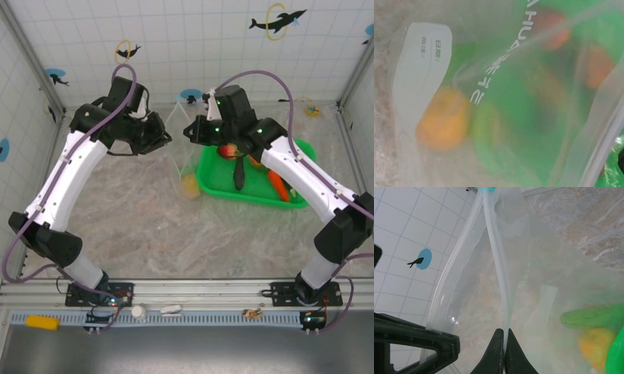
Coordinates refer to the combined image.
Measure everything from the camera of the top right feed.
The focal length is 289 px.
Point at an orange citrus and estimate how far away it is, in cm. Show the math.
Position in the image: (442, 117)
Opposite edges: (432, 148), (462, 94)
Span in pixels = √((462 − 432)² + (148 − 94)²) = 62 px
True span ≈ 7.3 cm
Depth = focal length × true span ÷ span in pixels = 289 × 7.3 ÷ 62 = 34.0 cm
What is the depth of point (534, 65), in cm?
36.1
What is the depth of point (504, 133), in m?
0.345
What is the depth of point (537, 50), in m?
0.365
